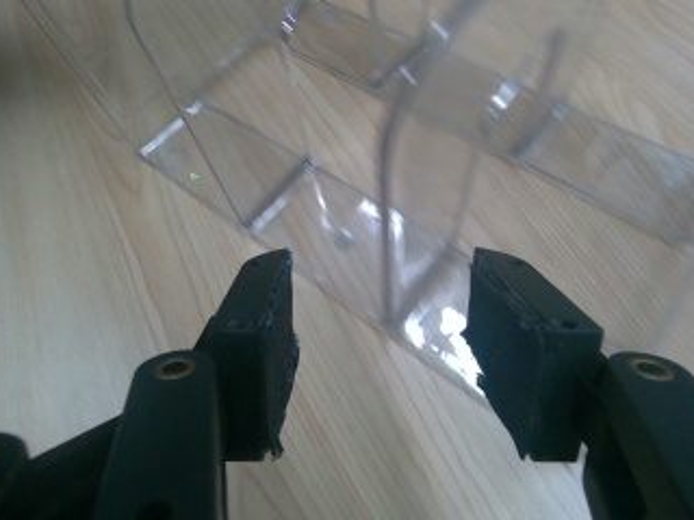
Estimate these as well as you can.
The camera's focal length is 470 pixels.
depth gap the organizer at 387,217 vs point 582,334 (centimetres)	14.2
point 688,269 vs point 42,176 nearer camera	point 688,269
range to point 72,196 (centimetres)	23.6
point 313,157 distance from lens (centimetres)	23.1
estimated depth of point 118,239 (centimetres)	22.2
